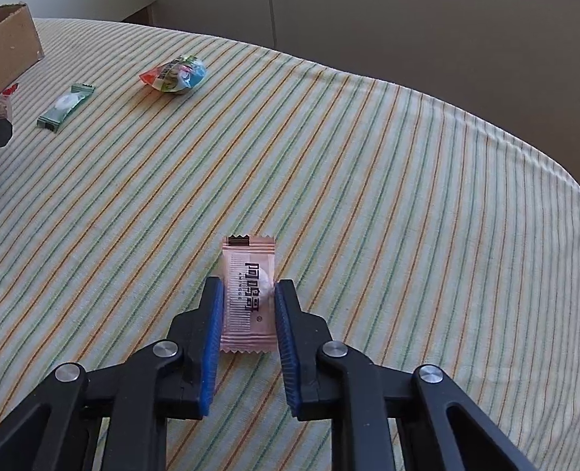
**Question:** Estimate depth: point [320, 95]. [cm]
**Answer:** From where the picture was taken, point [320, 95] is about 20.2cm away.

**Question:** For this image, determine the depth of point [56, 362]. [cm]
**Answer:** Looking through the camera, point [56, 362] is about 10.4cm away.

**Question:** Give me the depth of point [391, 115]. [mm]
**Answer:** The camera is separated from point [391, 115] by 197mm.

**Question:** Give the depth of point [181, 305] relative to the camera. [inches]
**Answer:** The range from the camera to point [181, 305] is 5.1in.

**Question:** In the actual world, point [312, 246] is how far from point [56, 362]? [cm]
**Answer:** Measured point to point, point [312, 246] and point [56, 362] are 13.0cm apart.

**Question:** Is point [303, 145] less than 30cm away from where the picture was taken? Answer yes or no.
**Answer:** Yes.

